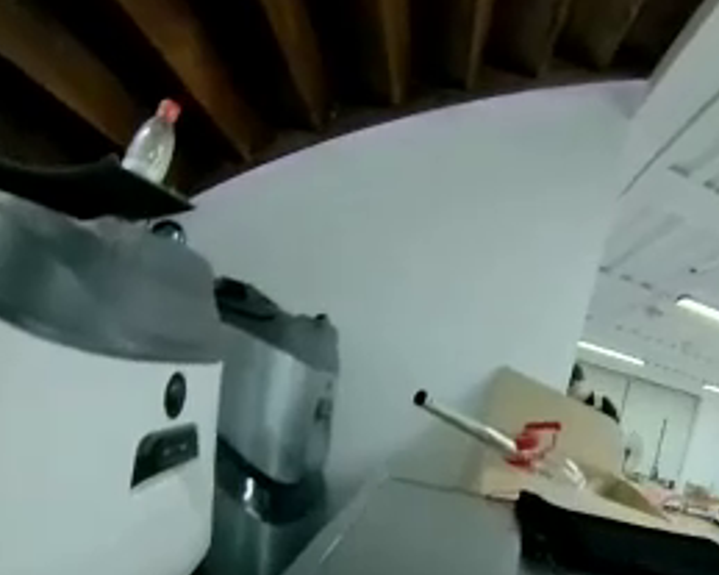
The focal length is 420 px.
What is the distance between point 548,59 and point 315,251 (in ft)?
3.54

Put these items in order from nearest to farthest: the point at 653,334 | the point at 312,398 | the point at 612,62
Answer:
the point at 312,398 < the point at 612,62 < the point at 653,334

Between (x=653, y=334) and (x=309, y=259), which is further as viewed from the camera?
(x=653, y=334)

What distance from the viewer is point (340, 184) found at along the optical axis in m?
1.64

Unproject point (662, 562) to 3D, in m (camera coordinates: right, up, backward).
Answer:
(0.315, -0.295, -0.306)

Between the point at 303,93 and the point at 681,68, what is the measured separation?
1310mm

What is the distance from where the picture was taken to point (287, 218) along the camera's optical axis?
1640 millimetres

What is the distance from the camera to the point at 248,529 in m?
0.90

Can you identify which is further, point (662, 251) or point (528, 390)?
point (662, 251)

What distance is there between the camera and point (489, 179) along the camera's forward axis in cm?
158.4

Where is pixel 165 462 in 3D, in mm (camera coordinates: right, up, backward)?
(-230, -177, -473)

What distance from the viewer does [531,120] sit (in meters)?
1.60

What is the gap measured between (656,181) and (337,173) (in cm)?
173.5

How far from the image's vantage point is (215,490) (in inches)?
35.52

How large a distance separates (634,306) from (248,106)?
365.3 centimetres

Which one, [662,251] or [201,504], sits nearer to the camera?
[201,504]

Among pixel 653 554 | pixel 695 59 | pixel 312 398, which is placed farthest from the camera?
pixel 695 59

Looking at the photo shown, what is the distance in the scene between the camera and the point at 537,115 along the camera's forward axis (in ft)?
5.26

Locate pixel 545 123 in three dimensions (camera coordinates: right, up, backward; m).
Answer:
(0.666, 0.686, -1.600)

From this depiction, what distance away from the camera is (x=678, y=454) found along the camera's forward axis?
137.13 inches

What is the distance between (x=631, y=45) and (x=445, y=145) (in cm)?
89.2

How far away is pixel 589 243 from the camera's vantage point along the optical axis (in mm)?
1528

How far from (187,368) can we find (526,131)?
4.965 feet
